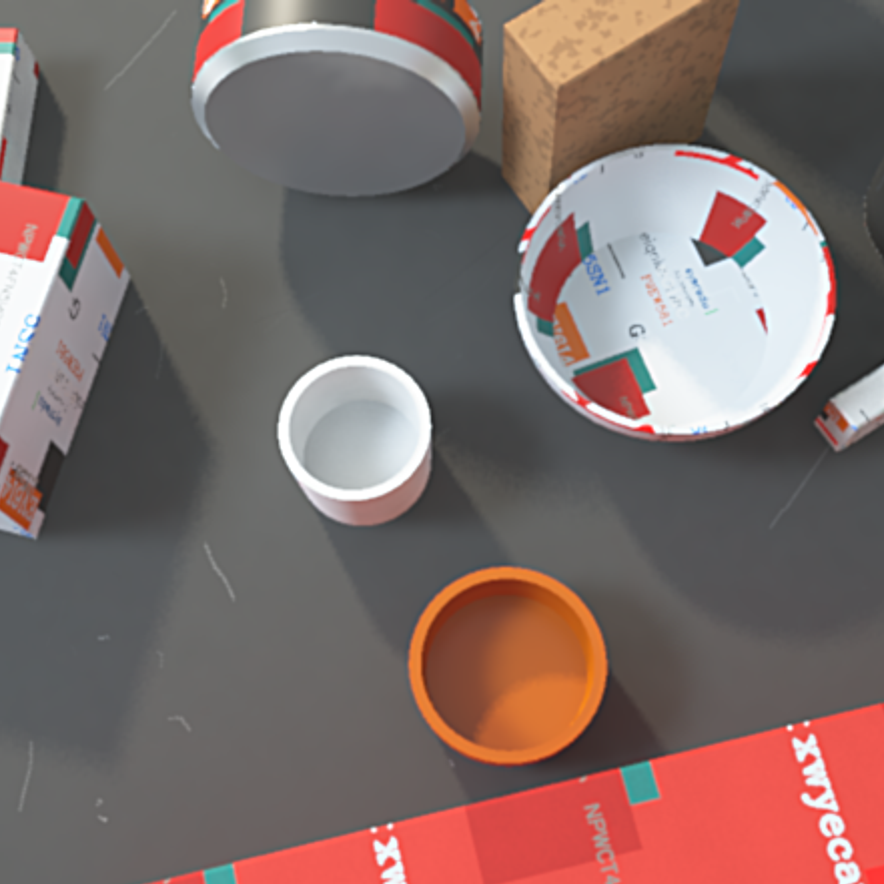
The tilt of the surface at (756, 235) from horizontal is 65 degrees.
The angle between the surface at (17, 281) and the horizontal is 0 degrees.
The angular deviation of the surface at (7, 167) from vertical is 0 degrees.
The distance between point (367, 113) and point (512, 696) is 17.2 cm.
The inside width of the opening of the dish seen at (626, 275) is 8.6 cm.
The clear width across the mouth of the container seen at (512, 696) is 4.7 cm.
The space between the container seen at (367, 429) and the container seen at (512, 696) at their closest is 3.0 cm.
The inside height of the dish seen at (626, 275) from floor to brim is 3.0 cm.
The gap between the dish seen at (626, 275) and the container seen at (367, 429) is 3.3 cm.
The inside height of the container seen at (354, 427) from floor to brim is 2.6 cm.
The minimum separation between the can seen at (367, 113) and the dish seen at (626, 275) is 3.0 cm.
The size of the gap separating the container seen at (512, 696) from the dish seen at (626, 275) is 4.5 cm.
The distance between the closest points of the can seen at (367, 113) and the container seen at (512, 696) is 12.7 cm.
